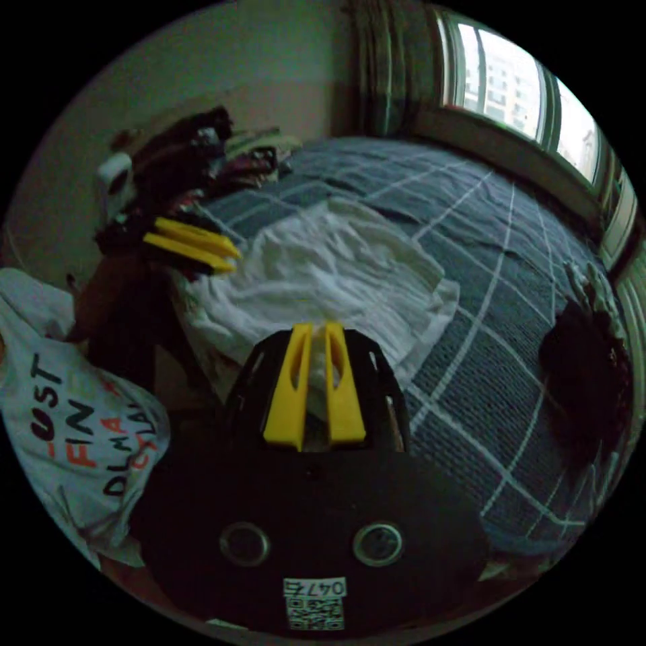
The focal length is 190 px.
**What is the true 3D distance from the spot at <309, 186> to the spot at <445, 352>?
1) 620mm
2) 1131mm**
1) 620mm

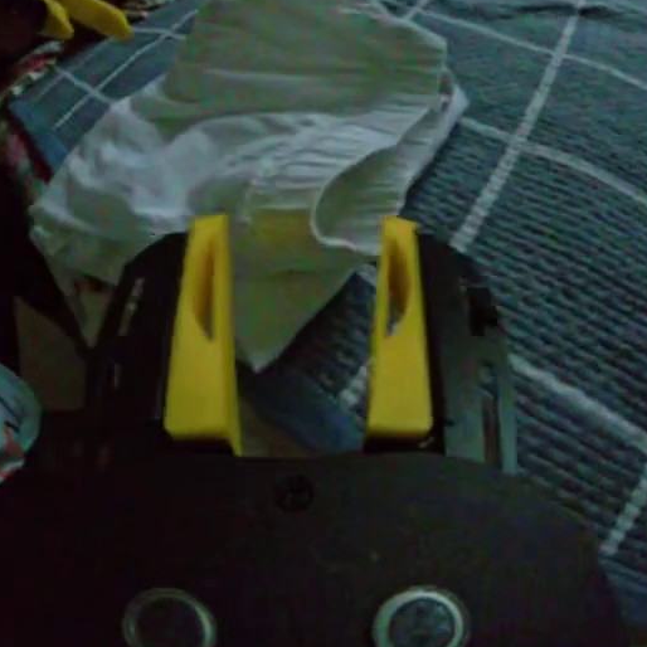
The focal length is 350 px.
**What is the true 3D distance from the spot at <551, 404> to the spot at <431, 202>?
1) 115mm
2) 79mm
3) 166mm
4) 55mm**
3) 166mm

